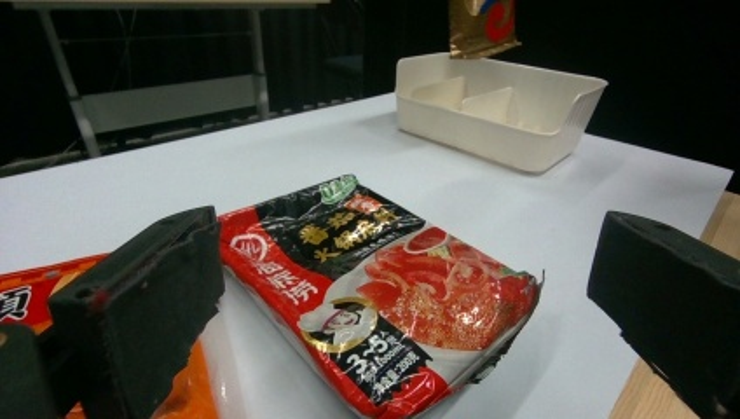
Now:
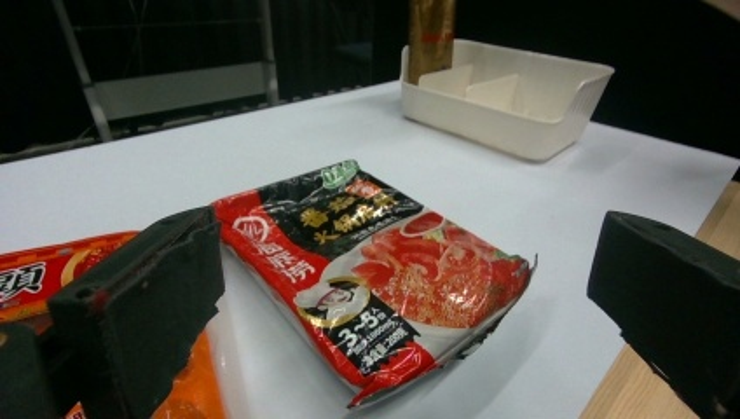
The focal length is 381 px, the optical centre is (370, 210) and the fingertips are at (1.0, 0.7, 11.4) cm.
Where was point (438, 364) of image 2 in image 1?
[452, 389]
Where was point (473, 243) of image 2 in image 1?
[479, 259]
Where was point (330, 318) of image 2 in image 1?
[337, 343]
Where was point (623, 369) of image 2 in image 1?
[635, 387]
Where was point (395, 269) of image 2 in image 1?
[402, 289]
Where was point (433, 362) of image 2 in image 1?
[446, 387]
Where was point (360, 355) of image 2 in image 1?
[370, 382]
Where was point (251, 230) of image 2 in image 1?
[249, 249]
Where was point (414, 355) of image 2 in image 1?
[427, 381]
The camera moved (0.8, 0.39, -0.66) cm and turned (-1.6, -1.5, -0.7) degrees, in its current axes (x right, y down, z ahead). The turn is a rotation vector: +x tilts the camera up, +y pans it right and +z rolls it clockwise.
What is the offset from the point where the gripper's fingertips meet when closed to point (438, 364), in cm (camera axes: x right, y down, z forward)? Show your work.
In image 1: (452, 389)
Lens distortion: small
With the camera's turn undone = (452, 389) rotated by (1.6, 1.5, 0.7) degrees = (459, 378)
Parallax in x = 459 − 438 = 21 px
Pixels from centre = 459 − 370 = 89 px
Depth = (focal length × move right − pixels from centre × move ahead) / parallax = (381 × 0.8 − 89 × (-0.66)) / 21 = (304.8 − (-58.74)) / 21 = 363.54 / 21 = 17.3 cm
Right of the camera = (x − centre x) × depth / focal length = (438 − 370) × 17.3 / 381 = 3.1 cm
Down from the camera = (y − centre y) × depth / focal length = (364 − 210) × 17.3 / 381 = 7.0 cm
Offset = (right, down, depth) − fingertips = (3.1, 7.0, 17.3) − (1.0, 0.7, 11.4) = (2.1, 6.3, 5.9) cm
Between the fingers? no
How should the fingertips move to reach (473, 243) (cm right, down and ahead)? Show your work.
In image 1: (479, 259)
Lens distortion: small
With the camera's turn undone = (479, 259) rotated by (1.6, 1.5, 0.7) degrees = (489, 250)
Parallax in x = 489 − 473 = 16 px
Pixels from centre = 489 − 370 = 119 px
Depth = (focal length × move right − pixels from centre × move ahead) / parallax = (381 × 0.8 − 119 × (-0.66)) / 16 = (304.8 − (-78.54)) / 16 = 383.34 / 16 = 24.0 cm
Right of the camera = (x − centre x) × depth / focal length = (473 − 370) × 24.0 / 381 = 6.5 cm
Down from the camera = (y − centre y) × depth / focal length = (243 − 210) × 24.0 / 381 = 2.1 cm
Offset = (right, down, depth) − fingertips = (6.5, 2.1, 24.0) − (1.0, 0.7, 11.4) = (5.5, 1.4, 12.6) cm
Between the fingers? no
